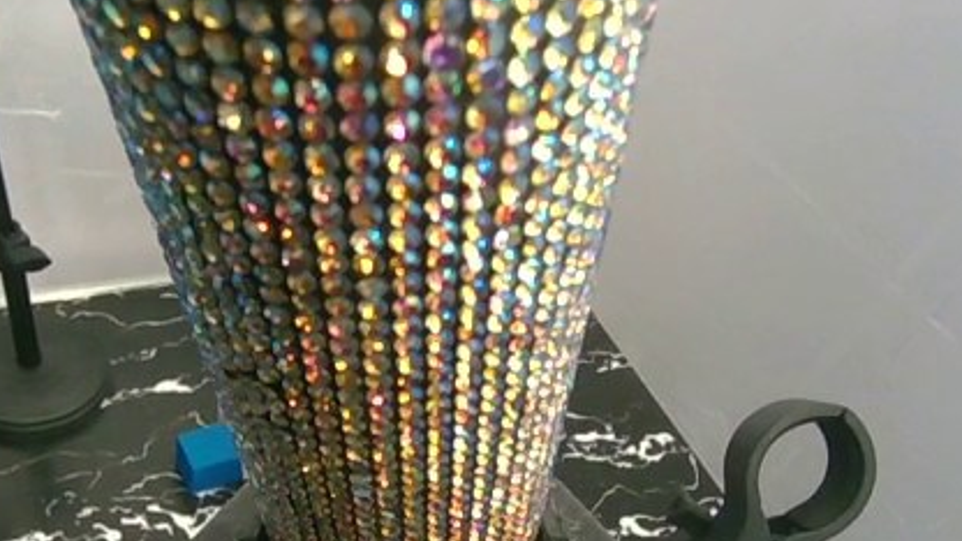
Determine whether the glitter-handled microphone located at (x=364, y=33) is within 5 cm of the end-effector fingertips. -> No
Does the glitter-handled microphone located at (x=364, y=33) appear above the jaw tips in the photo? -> Yes
